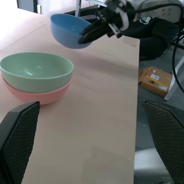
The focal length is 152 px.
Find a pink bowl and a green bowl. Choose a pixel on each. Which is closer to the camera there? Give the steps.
Pink bowl: at (37, 94), depth ≈ 24.5 cm
Green bowl: at (36, 71), depth ≈ 32.5 cm
Compare the depths: 24.5 < 32.5
Closer: pink bowl
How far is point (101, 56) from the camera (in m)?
0.479
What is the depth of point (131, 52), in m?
0.543
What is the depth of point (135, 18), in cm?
33.5
